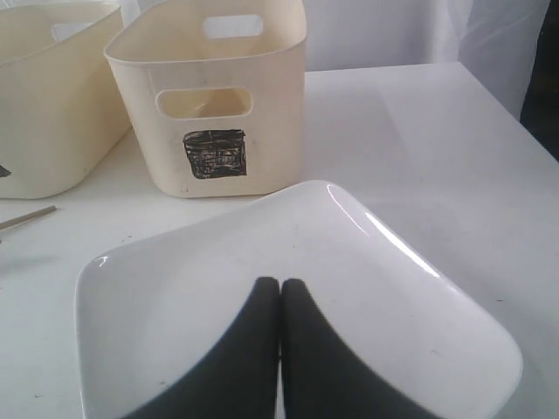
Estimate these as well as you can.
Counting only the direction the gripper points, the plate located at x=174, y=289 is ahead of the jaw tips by 18.3 cm.
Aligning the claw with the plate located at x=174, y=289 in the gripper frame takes 7.7 cm to the left and 11.4 cm down.
